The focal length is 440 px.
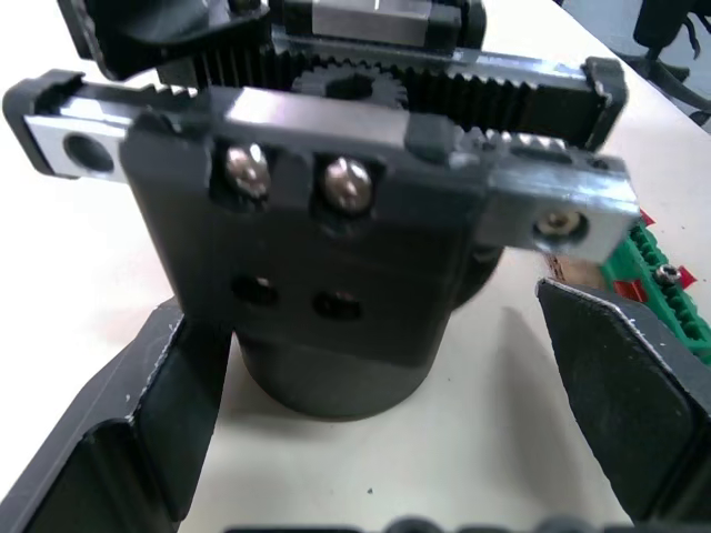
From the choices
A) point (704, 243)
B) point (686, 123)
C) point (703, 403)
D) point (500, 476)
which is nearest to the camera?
point (703, 403)

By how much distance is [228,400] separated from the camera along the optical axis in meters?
0.091

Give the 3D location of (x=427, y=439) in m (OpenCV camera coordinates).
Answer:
(0.015, 0.035, 0.086)

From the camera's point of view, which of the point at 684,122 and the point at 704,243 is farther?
the point at 684,122

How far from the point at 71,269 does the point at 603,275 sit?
0.437ft

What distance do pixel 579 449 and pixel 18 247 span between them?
138mm

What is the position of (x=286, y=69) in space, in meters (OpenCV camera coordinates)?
(-0.009, -0.028, 0.063)

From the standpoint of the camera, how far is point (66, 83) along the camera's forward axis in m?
0.060

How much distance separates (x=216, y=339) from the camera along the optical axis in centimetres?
8.2

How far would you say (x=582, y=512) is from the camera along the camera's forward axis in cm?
7.9

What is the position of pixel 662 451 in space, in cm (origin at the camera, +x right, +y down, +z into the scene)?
(4.4, 2.6, 6.0)

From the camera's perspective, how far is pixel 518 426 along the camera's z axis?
0.293 ft

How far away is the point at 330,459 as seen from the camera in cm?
8.3

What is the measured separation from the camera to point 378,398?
8.5cm

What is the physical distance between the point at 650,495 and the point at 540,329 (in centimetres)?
4.6

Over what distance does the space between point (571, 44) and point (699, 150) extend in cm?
9.8

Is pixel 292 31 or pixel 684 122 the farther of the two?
pixel 684 122

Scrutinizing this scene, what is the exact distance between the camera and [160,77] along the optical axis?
0.223ft

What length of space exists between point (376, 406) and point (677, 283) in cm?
7.4

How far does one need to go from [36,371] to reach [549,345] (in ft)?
0.364

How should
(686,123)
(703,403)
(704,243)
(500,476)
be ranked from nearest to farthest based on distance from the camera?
(703,403)
(500,476)
(704,243)
(686,123)

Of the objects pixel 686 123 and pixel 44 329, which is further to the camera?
pixel 686 123

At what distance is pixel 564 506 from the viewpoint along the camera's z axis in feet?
0.260
